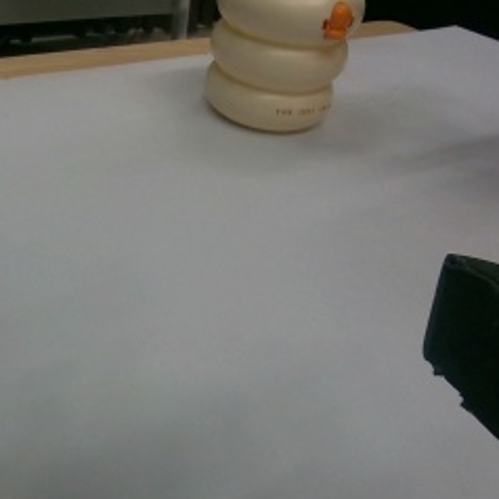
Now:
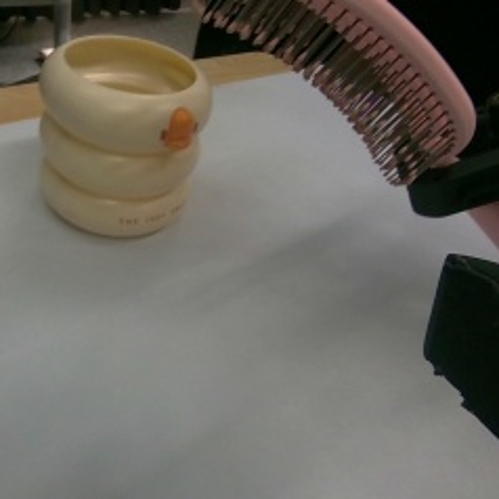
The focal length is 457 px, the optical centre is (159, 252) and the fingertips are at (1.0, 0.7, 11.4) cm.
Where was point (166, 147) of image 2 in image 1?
[325, 39]
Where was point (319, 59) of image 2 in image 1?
out of view
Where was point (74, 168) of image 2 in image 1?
[240, 65]
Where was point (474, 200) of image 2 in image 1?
out of view
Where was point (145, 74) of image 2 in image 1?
out of view
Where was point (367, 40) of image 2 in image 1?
out of view
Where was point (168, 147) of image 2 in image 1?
[327, 39]
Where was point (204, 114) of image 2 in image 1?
[359, 10]
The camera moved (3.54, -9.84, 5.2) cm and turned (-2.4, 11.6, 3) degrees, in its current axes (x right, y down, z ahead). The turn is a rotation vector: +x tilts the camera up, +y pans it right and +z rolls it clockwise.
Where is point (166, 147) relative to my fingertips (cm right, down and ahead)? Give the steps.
In image 1: (325, 39)
Lens distortion: small
Without the rotation = (325, 39) rotated by (2.4, -11.6, -3) degrees = (217, 20)
Parallax in y = 20 - 147 = -127 px
Pixels from centre = 20 - 252 = -232 px
Depth = (focal length * move down - pixels from centre * move ahead) / parallax = (457 * (-9.84) - (-232) * 5.2) / (-127) = (-4496.88 - (-1206.4)) / (-127) = -3290.48 / (-127) = 25.9 cm
Right of the camera = (x - centre x) * depth / focal length = (166 - 159) * 25.9 / 457 = 0.4 cm
Down from the camera = (y - centre y) * depth / focal length = (147 - 252) * 25.9 / 457 = -6.0 cm
Offset = (right, down, depth) - fingertips = (0.4, -6.0, 25.9) - (1.0, 0.7, 11.4) = (-0.6, -6.7, 14.5) cm
Is that point where the fingertips would close? no
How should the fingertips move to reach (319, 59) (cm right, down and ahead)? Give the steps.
In image 1: out of view, so can't triangulate
Depth ~ 15.3 cm
Right of the camera = (x - centre x) * depth / focal length = (319 - 159) * 15.3 / 457 = 5.4 cm
Down from the camera = (y - centre y) * depth / focal length = (59 - 252) * 15.3 / 457 = -6.5 cm
Offset = (right, down, depth) - fingertips = (5.4, -6.5, 15.3) - (1.0, 0.7, 11.4) = (4.4, -7.2, 3.9) cm
Is that point where the fingertips would close? no
